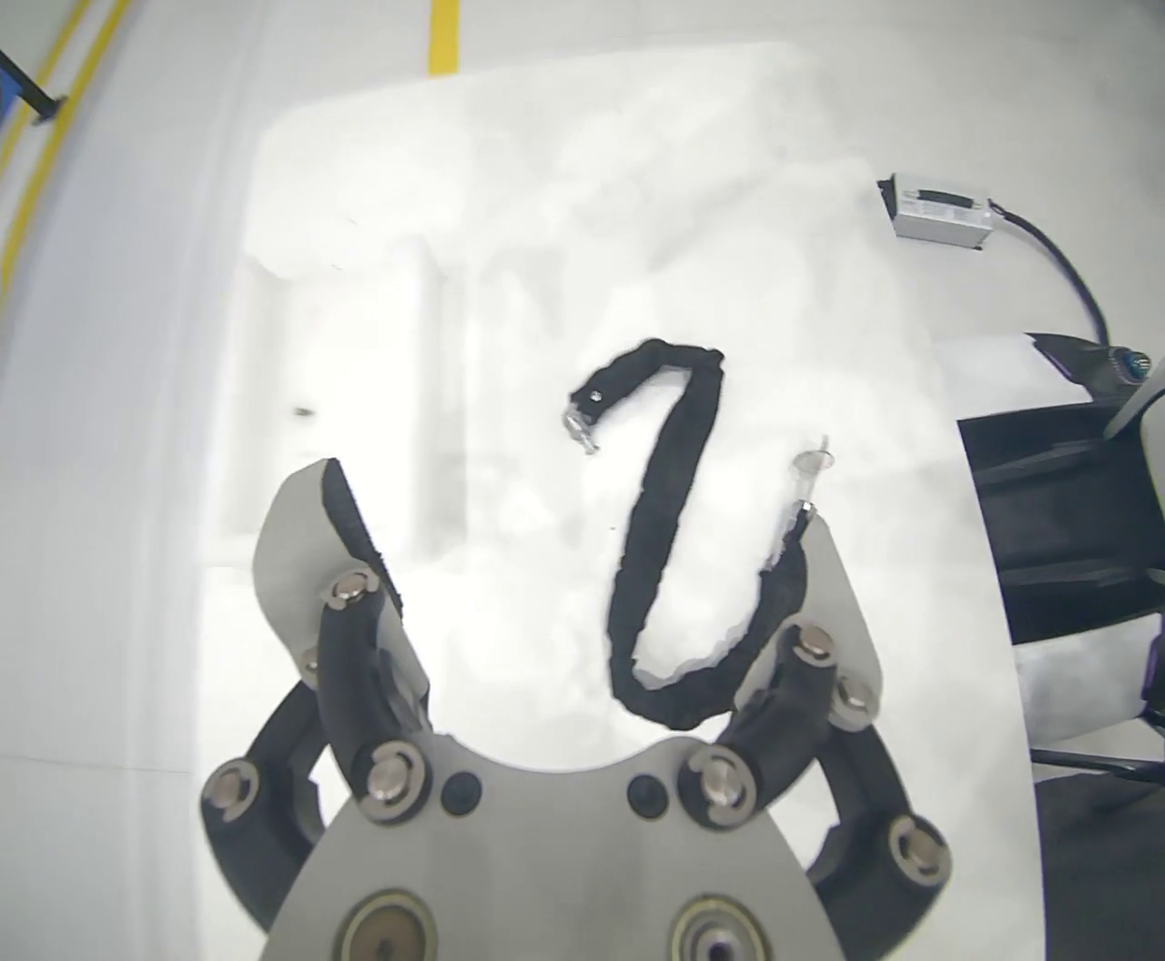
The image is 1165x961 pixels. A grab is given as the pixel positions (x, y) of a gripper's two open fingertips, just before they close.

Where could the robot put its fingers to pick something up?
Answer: [[377, 397], [437, 393]]

